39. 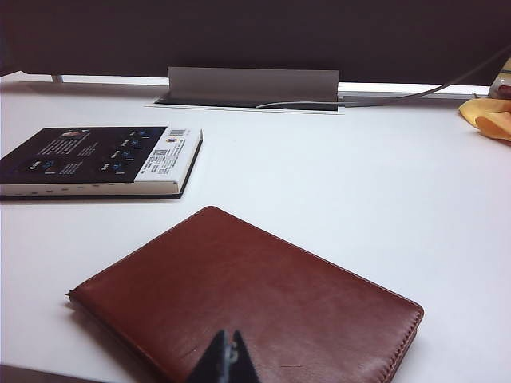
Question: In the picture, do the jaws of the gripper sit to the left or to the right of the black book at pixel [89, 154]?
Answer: Right.

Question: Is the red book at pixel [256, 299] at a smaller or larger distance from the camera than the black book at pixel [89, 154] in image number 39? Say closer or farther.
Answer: Closer.

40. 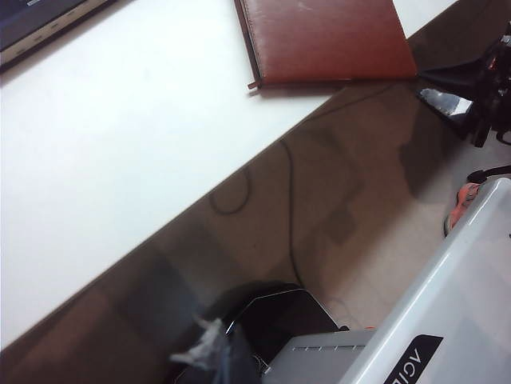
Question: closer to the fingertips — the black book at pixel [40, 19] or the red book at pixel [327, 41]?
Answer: The black book.

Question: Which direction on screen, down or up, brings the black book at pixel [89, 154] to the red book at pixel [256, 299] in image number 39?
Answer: Down.

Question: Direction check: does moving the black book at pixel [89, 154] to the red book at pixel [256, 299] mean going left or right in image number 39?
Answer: Right.

